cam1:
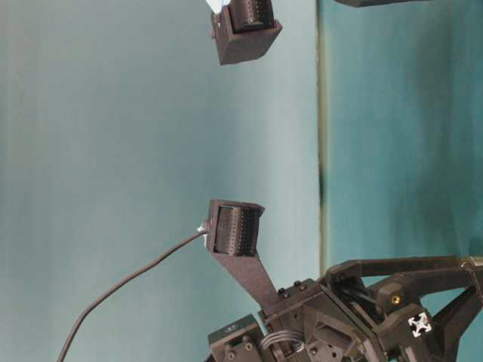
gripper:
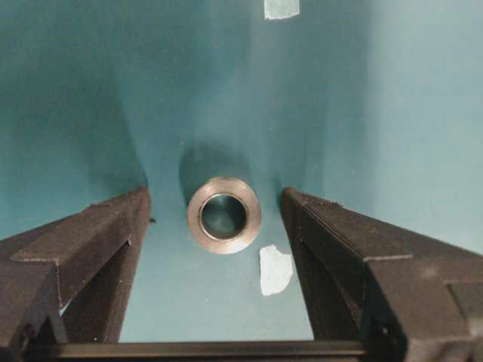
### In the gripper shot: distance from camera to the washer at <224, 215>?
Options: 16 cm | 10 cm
16 cm

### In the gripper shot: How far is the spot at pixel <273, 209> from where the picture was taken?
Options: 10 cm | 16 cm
16 cm

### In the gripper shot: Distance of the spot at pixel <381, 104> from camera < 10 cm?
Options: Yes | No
No

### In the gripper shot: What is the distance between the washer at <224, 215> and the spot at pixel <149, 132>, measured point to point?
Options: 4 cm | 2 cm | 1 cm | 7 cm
4 cm

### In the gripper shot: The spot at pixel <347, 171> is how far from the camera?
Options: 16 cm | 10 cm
16 cm

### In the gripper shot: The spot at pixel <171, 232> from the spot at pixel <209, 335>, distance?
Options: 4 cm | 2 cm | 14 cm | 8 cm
4 cm

